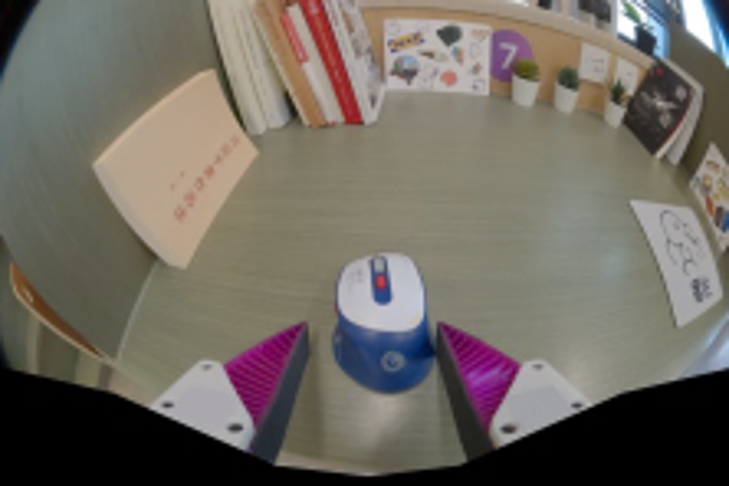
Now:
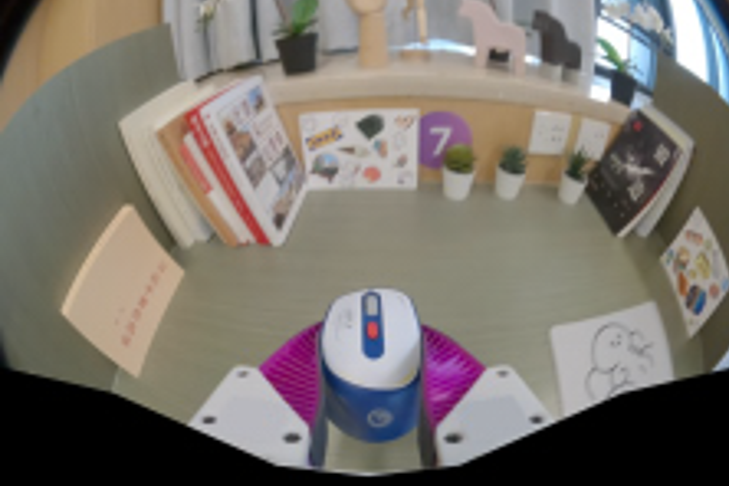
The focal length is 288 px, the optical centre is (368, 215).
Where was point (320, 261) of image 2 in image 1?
[418, 135]
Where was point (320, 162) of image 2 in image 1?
[399, 64]
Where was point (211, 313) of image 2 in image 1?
[301, 181]
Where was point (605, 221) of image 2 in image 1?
[643, 144]
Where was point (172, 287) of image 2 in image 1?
[244, 164]
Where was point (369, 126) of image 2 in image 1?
[448, 34]
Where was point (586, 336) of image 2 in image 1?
[655, 214]
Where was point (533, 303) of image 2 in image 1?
[610, 181]
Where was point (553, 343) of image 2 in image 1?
[635, 211]
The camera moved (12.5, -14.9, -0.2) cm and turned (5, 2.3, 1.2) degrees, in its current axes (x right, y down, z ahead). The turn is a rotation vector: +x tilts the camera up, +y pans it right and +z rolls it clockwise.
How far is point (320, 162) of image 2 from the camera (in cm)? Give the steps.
Same point in image 1: (399, 64)
Lens distortion: too large to triangulate
Depth by eye ~ 52.6 cm
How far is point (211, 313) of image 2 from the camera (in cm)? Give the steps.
Same point in image 1: (301, 181)
Lens distortion: too large to triangulate
Depth by eye ~ 34.7 cm
